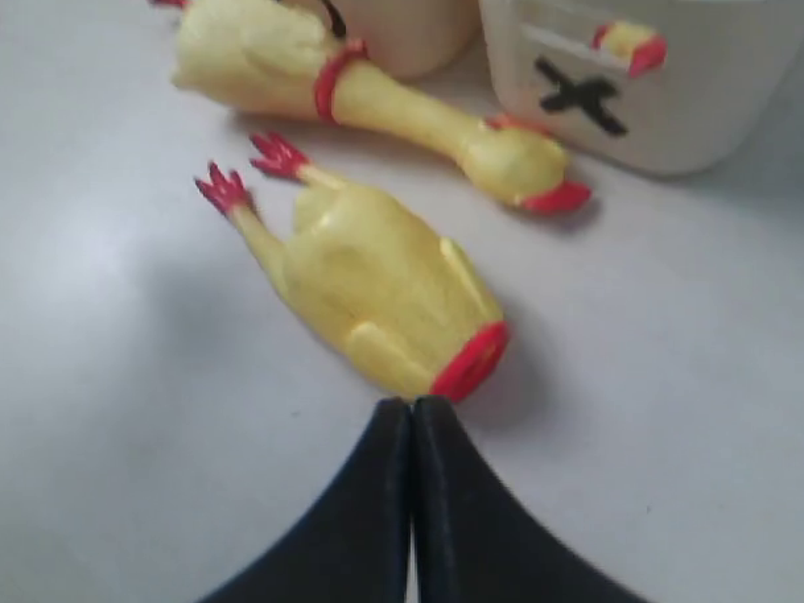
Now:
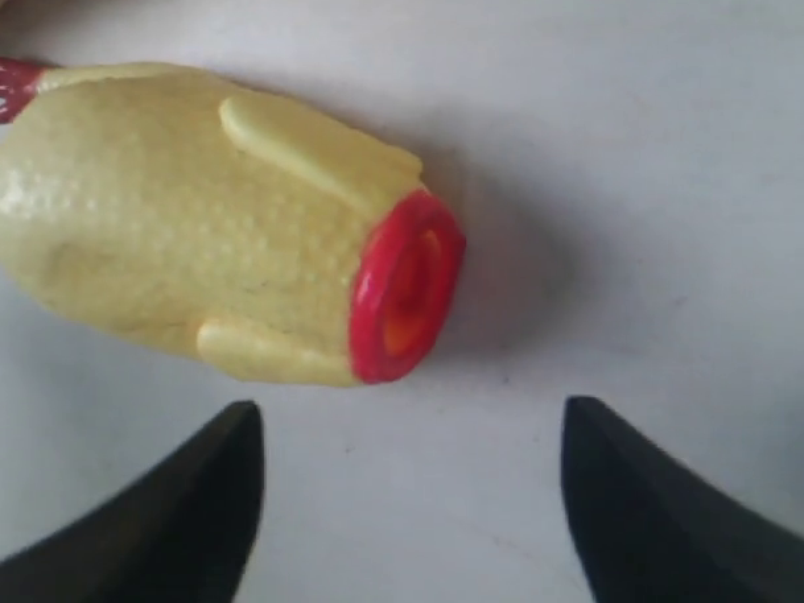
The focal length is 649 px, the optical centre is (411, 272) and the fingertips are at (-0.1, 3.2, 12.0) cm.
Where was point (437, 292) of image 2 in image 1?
[475, 378]
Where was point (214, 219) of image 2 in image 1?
[427, 280]
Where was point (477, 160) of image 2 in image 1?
[522, 332]
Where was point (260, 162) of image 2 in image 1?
[452, 271]
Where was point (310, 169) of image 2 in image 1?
[471, 285]
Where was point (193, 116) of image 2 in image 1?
[430, 236]
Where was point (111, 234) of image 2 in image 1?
[381, 259]
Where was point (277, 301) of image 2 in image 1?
[429, 329]
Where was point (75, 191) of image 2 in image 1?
[377, 235]
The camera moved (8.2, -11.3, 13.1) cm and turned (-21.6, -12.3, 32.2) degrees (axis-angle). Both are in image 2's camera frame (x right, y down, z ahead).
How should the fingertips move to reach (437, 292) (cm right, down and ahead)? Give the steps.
Match in image 1: (475, 378)
Lens distortion: small
Without the rotation = (475, 378) rotated by (21.6, 12.3, -32.2) degrees = (598, 46)
Shift in y = 46 - 292 = -246 px
Pixels from centre = 46 - 272 = -226 px
Depth = (focal length · move down - pixels from centre · move ahead) / shift = (649 · (-11.3) - (-226) · 13.1) / (-246) = (-7333.7 - (-2960.6)) / (-246) = -4373.1 / (-246) = 17.8 cm
Right of the camera = (x - centre x) · depth / focal length = (437 - 411) · 17.8 / 649 = 0.7 cm
Down from the camera = (y - centre y) · depth / focal length = (292 - 272) · 17.8 / 649 = 0.5 cm
From the fingertips = (right, down, depth) - fingertips = (0.7, 0.5, 17.8) - (-0.1, 3.2, 12.0) = (0.8, -2.7, 5.8) cm
If I closed now, would that point be between the fingertips? no
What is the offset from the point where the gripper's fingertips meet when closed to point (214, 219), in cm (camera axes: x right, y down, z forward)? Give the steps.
Match in image 1: (427, 280)
Lens distortion: small
Without the rotation = (427, 280) rotated by (21.6, 12.3, -32.2) degrees = (499, -19)
Shift in x = 499 - 214 = 285 px
Pixels from centre = 499 - 411 = 88 px
Depth = (focal length · move right - pixels from centre · move ahead) / shift = (649 · 8.2 - 88 · 13.1) / 285 = (5321.8 - 1152.8) / 285 = 4169 / 285 = 14.6 cm
Right of the camera = (x - centre x) · depth / focal length = (214 - 411) · 14.6 / 649 = -4.4 cm
Down from the camera = (y - centre y) · depth / focal length = (219 - 272) · 14.6 / 649 = -1.2 cm
From the fingertips = (right, down, depth) - fingertips = (-4.4, -1.2, 14.6) - (-0.1, 3.2, 12.0) = (-4.3, -4.4, 2.6) cm
If I closed now, would that point be between the fingertips? no
